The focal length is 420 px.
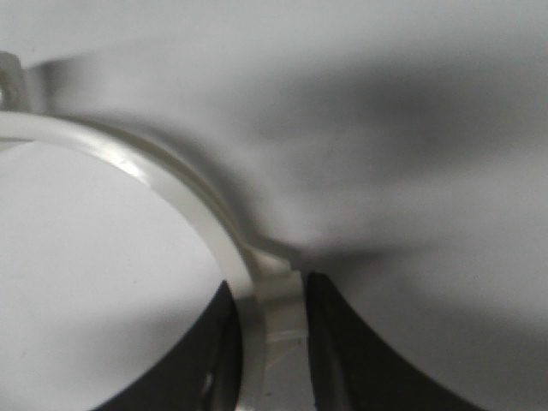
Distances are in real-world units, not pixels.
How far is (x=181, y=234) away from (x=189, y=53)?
0.050 metres

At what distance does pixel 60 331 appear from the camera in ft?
0.422

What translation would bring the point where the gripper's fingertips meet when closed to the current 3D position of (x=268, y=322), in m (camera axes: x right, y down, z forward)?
(-0.004, -0.001, -0.013)

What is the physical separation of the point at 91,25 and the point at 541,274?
0.138 m

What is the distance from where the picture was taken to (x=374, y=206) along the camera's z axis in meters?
0.115

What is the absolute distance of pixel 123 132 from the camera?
106mm

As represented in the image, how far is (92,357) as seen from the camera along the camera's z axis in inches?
5.06

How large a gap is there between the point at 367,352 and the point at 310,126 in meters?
0.060

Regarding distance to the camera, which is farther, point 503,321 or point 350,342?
point 503,321

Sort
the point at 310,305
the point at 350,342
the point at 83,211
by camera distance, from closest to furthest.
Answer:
1. the point at 350,342
2. the point at 310,305
3. the point at 83,211

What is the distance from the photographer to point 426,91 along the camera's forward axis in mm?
110

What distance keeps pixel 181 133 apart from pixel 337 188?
0.151 ft

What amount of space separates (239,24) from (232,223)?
53mm

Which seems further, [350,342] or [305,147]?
[305,147]

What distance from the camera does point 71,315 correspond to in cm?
12.8

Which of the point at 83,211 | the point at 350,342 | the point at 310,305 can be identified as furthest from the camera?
the point at 83,211

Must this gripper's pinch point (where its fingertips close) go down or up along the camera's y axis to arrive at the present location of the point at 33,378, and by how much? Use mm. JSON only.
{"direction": "down", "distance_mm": 24}

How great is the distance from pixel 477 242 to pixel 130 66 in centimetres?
10.5

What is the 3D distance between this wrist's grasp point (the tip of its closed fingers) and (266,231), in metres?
0.022

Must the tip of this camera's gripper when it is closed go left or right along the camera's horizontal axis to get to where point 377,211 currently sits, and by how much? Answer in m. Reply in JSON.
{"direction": "right", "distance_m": 0.026}

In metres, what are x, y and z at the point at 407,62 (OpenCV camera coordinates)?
(0.035, -0.034, 0.110)

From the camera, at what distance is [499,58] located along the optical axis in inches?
4.23

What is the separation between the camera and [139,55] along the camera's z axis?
11.5 centimetres

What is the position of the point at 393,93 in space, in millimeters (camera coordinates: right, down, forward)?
(32, -27, 111)

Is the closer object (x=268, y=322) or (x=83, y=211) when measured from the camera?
(x=268, y=322)

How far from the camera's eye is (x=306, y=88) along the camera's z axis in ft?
0.369

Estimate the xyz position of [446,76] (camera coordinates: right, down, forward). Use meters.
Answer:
(0.045, -0.031, 0.109)
